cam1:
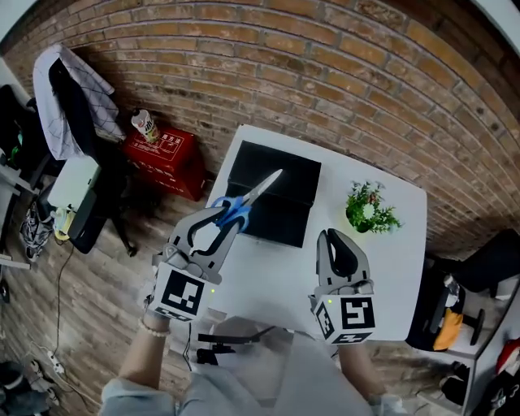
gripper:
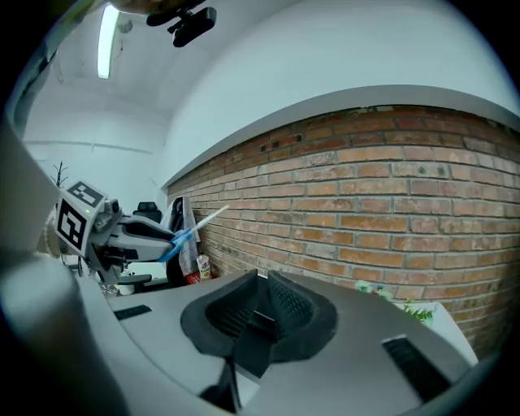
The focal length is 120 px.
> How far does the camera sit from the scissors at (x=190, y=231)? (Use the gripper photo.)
About 19.5 centimetres.
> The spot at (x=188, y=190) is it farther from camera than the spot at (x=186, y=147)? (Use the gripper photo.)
Yep.
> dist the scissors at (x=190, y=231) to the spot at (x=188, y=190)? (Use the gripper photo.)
About 133.6 centimetres.
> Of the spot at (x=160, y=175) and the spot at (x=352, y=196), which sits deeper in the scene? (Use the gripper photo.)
The spot at (x=160, y=175).
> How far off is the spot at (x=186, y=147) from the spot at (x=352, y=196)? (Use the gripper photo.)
About 135.1 centimetres.
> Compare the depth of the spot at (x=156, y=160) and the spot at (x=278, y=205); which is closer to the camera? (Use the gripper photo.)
The spot at (x=278, y=205).
